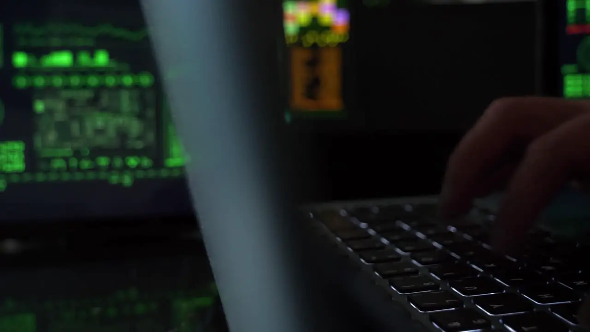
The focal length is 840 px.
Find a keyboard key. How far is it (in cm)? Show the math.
Position in the image: (503, 304)
Edges: (473, 302), (532, 305)
Size in the image = sqrt((532 - 473)^2 + (305 - 302)^2) = 59 px
Real size ≈ 1.5 cm
Depth = focal length * real size / size in the image = 840 * 1.5 / 59 = 21.4 cm
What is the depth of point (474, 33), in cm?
31.4
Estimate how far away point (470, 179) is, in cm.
27.2
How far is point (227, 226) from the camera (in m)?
0.236
